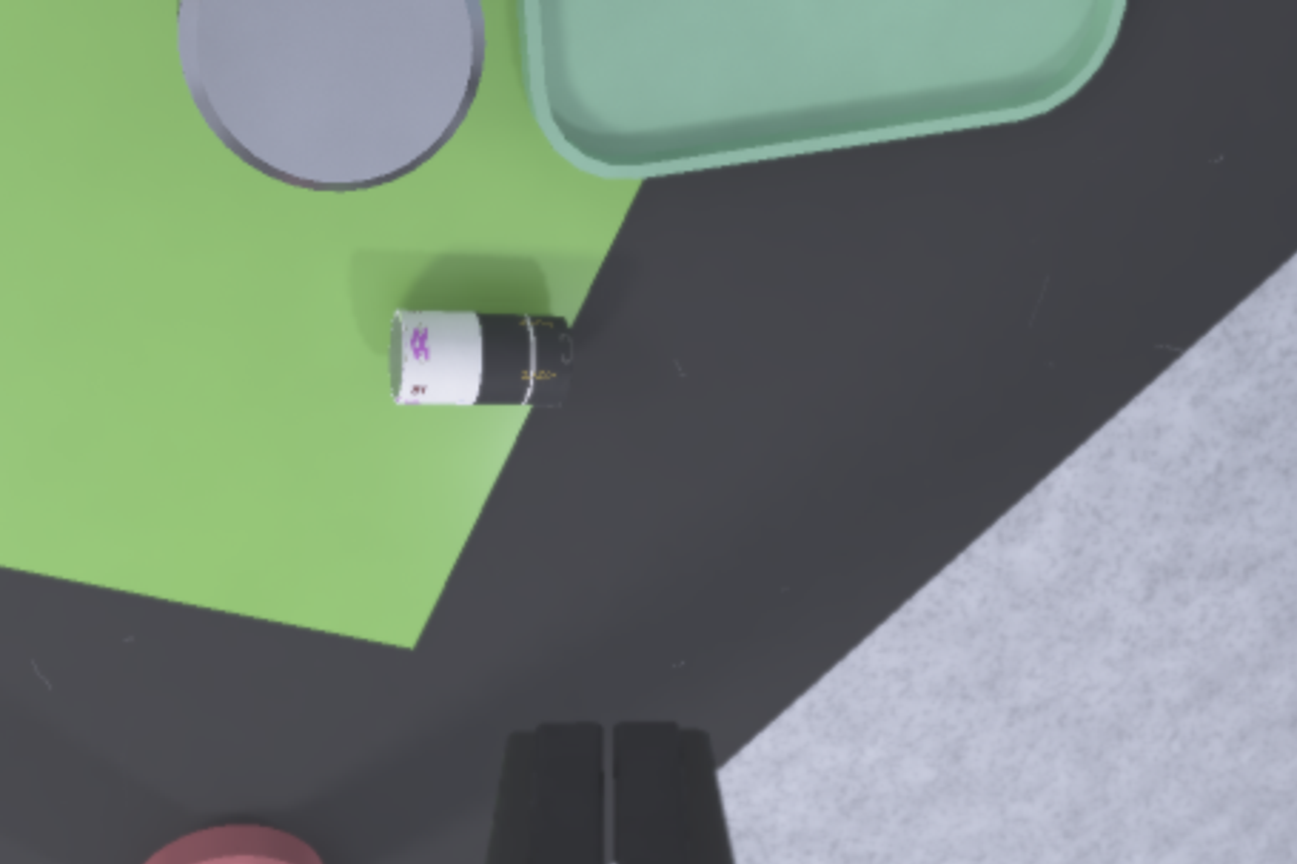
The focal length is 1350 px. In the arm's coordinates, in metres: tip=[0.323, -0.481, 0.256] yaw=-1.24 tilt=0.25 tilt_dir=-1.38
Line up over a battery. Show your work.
Battery: pixel (480, 357)
Spot straight below the gripper: (349, 58)
Gap right in the image ~ 0.038 m
Gap up in the image ~ -0.132 m
Image right, in the arm's axes = (cos(yaw), sin(yaw)) = (cos(-1.24), sin(-1.24)) = (0.325, -0.946)
Image up, in the arm's axes = (-sin(yaw), cos(yaw)) = (0.946, 0.325)
Move = gap right * image right + gap up * image up = 0.038 * (0.325, -0.946) + (-0.132) * (0.946, 0.325) = (-0.113, -0.079) m
New position = tip + move = (0.323, -0.481) + (-0.113, -0.079) = (0.210, -0.560) m
Distance to move = sqrt((-0.113)**2 + (-0.079)**2) = 0.138 m
Lined up before the move (within 0.02 m)? 0.138 >= 0.02, so no
